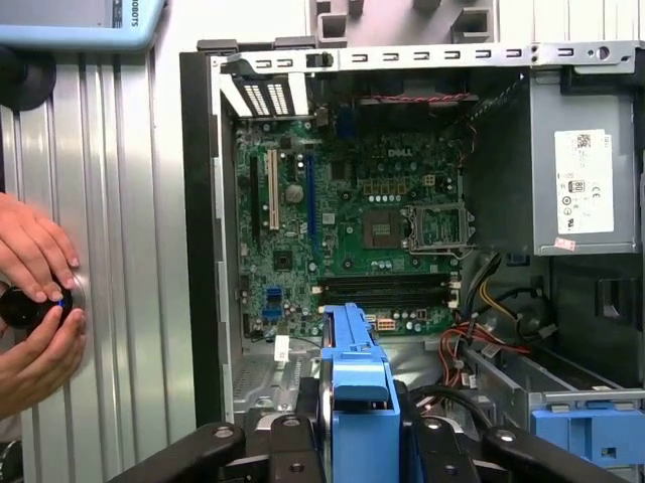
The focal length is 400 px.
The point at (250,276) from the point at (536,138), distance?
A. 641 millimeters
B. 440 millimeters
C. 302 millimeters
C. 302 millimeters
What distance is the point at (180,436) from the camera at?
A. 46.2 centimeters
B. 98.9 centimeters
A. 46.2 centimeters
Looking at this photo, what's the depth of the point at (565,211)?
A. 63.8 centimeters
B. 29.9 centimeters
B. 29.9 centimeters
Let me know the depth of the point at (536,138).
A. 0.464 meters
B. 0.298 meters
B. 0.298 meters
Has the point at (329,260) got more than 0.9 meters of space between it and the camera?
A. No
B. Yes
A. No
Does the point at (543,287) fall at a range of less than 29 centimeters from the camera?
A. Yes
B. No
B. No
